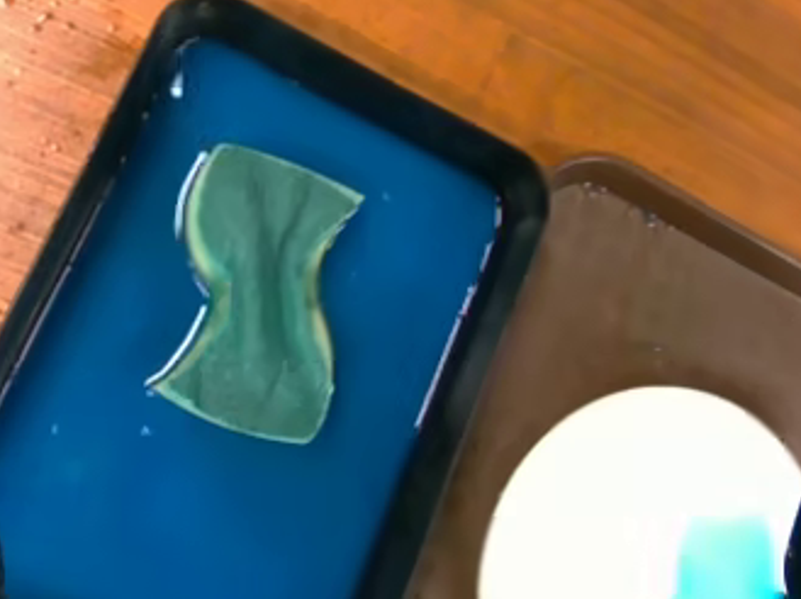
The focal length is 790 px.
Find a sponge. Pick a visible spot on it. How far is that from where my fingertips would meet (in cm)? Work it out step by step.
Where the fingertips would meet: pixel (387, 535), depth ≈ 9.5 cm
Sponge: pixel (266, 213), depth ≈ 32.3 cm
Ahead = object depth − fingertip depth = 32.3 − 9.5 = 22.8 cm
Right of the fingertips ≈ -5.1 cm
Down from the fingertips ≈ -5.1 cm
Distance = √(ahead² + right² + down²) = √(22.8² + (-5.1)² + (-5.1)²) = 23.9 cm
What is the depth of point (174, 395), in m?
0.314
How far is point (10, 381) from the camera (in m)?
0.315
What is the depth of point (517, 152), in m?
0.355
